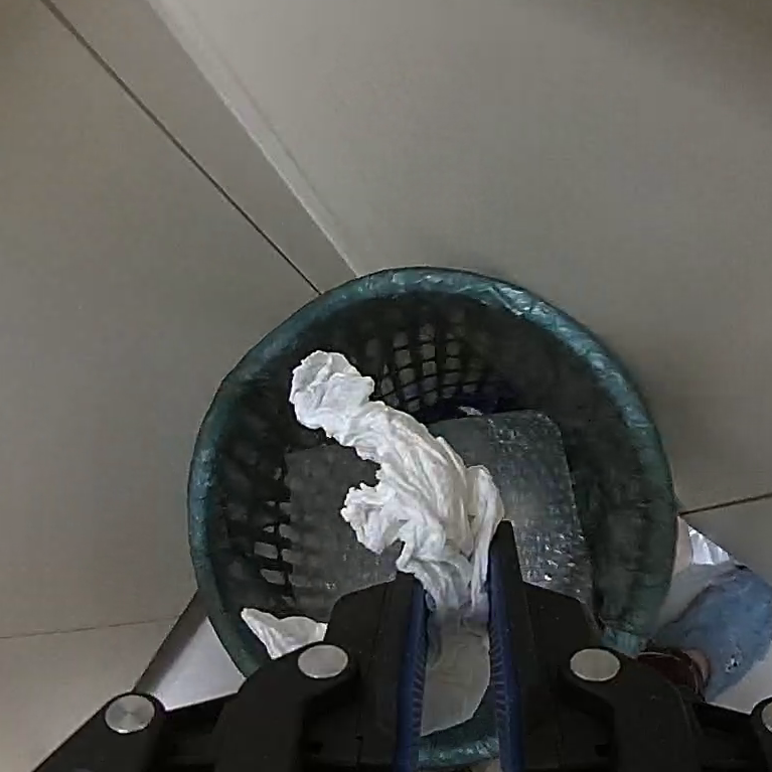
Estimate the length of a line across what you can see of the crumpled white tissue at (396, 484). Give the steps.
Actual span ≈ 2.6 cm
Edges: (355, 533), (436, 438)
Span in the image = √((436 - 355)² + (533 - 438)²) = 125 px
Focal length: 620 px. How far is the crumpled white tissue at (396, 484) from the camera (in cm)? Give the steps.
Distance = focal length × actual span / span in the image = 620 × 2.6 / 125 = 12.9 cm
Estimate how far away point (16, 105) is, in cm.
23.7
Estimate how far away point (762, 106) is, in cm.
11.4
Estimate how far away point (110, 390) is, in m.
0.433
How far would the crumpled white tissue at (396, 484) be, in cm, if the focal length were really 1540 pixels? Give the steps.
Distance = focal length × actual span / span in the image = 1540 × 2.6 / 125 = 32.0 cm
